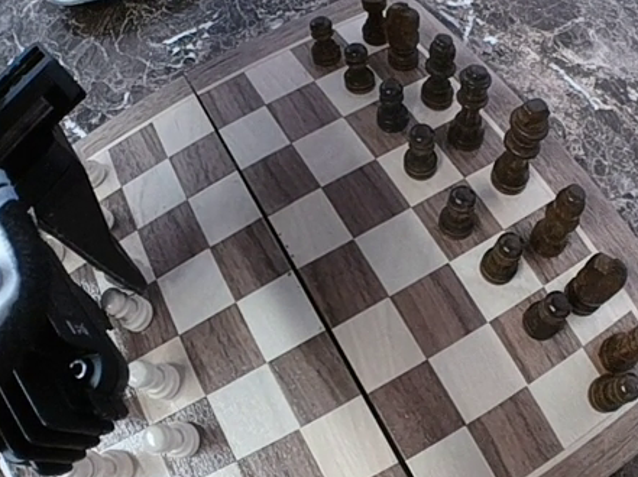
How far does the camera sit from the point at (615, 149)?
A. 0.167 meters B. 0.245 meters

B.

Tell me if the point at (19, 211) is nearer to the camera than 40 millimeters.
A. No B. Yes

A.

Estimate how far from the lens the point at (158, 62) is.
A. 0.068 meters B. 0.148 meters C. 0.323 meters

C.

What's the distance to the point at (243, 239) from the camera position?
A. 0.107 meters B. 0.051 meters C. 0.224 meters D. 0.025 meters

C.

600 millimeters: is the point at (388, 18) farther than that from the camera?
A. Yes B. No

B.

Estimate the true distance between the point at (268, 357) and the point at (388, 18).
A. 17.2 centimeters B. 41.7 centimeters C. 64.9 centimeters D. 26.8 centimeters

A.

